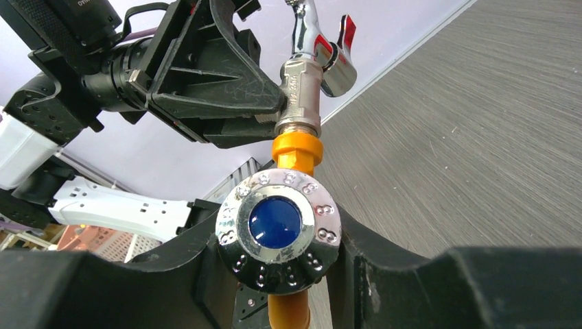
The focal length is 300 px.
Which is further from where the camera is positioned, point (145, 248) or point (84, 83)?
point (145, 248)

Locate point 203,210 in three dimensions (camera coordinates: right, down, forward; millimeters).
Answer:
(-128, 65, 454)

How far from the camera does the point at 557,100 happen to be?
0.353m

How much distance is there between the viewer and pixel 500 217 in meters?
0.317

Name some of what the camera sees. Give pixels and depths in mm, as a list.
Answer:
- orange-yellow faucet [296, 153]: 147 mm

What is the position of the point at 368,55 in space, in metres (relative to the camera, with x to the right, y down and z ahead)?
(0.188, -0.262, 0.688)

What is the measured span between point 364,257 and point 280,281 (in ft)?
0.099

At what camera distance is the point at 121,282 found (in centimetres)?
4.5

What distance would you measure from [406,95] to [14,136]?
0.561 meters

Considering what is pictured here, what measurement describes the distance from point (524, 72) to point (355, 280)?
47.7 centimetres

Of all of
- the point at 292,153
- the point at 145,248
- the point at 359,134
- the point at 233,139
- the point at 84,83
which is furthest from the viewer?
the point at 145,248

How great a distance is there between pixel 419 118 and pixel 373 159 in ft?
0.323

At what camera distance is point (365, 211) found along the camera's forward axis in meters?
0.441

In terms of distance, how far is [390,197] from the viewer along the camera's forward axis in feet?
1.403

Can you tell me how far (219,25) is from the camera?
7.30 inches

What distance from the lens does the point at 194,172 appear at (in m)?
0.777

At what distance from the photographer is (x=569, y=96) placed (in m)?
0.347
